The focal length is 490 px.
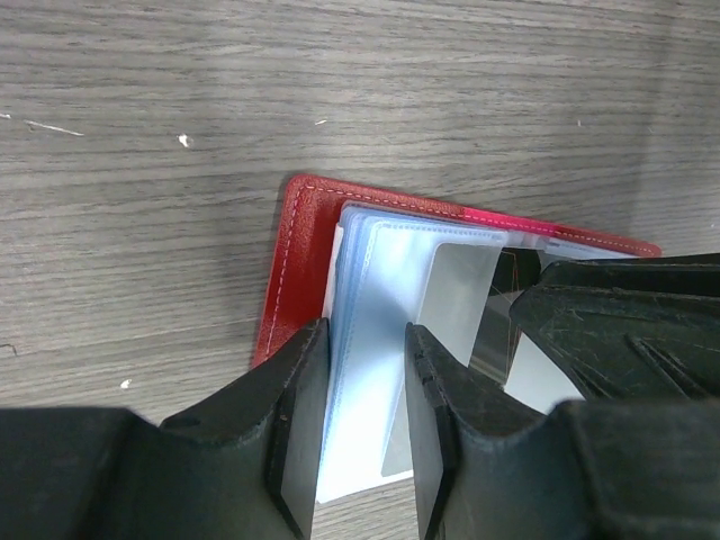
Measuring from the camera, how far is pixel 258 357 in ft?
0.509

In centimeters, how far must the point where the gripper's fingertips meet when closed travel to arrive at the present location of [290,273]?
2.8

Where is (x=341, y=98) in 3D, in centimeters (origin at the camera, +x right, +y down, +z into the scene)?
(-0.5, -4.8, 13.6)

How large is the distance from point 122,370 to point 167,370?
0.012 meters

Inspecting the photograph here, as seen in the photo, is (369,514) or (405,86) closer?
(405,86)

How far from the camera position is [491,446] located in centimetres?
4.2

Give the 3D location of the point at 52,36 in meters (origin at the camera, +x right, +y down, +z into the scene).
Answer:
(-0.069, -0.052, 0.109)

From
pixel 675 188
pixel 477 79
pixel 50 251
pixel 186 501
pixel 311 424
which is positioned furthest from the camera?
pixel 675 188

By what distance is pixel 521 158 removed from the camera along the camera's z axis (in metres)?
0.163

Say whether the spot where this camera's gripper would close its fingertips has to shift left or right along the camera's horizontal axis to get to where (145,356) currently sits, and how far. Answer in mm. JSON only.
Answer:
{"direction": "left", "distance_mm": 63}

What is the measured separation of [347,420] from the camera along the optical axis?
6.51 inches

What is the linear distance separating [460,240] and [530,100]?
5.1 cm

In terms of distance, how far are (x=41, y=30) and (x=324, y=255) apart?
8.7cm

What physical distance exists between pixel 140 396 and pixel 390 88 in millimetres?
117

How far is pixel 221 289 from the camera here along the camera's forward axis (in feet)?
0.470

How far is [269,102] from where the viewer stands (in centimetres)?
13.0

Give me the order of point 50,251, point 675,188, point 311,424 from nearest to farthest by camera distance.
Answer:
point 311,424
point 50,251
point 675,188

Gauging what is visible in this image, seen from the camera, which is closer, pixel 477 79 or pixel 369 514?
pixel 477 79

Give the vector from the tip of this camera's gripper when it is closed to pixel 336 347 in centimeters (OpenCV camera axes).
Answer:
(-0.8, 0.6, 0.4)

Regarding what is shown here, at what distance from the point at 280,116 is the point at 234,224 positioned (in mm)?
32

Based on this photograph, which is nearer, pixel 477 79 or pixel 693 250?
pixel 477 79

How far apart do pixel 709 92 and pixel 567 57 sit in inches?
2.84

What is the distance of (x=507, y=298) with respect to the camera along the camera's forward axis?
17.0 cm

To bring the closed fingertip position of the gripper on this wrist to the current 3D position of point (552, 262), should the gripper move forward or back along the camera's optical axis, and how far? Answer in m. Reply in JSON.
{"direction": "forward", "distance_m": 0.026}

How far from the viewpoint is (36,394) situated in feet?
0.445

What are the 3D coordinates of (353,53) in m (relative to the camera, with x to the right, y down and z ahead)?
(-0.002, -0.059, 0.133)

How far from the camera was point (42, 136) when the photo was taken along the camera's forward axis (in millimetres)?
115
